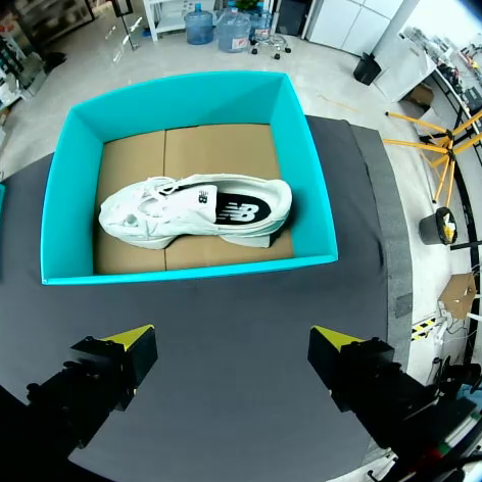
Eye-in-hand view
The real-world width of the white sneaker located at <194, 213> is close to 77 mm.
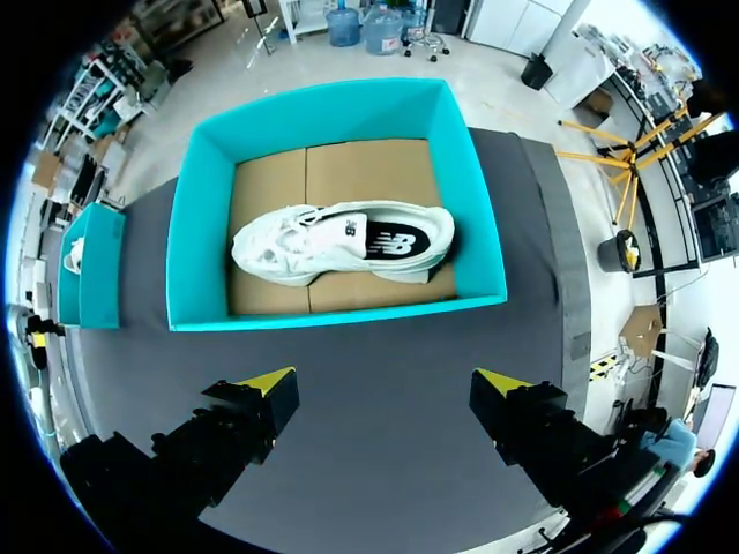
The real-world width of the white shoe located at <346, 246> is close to 75 mm.
